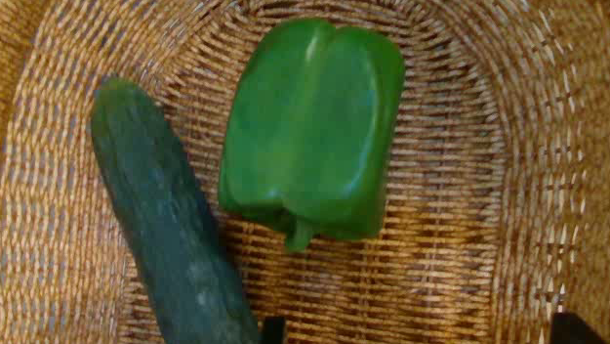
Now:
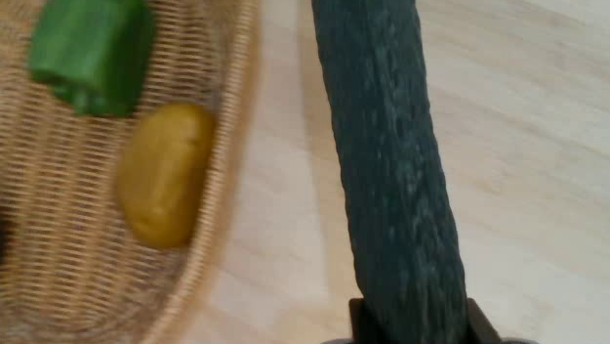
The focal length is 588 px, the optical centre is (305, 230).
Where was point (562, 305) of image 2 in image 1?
out of view
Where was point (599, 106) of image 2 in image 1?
out of view
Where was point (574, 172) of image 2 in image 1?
out of view
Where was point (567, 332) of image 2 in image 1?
out of view
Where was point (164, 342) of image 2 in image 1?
out of view
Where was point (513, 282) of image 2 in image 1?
out of view
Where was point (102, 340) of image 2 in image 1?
out of view
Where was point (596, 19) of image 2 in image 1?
out of view
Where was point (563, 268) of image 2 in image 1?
out of view
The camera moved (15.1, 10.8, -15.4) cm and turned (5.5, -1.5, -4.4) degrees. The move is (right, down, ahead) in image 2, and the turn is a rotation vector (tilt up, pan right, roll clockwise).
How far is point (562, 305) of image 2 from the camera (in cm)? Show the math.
Match in image 1: out of view, so can't triangulate
Depth by eye ≈ 34.2 cm
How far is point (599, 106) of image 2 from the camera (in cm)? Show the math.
Match in image 1: out of view, so can't triangulate
Depth by eye ≈ 35.2 cm
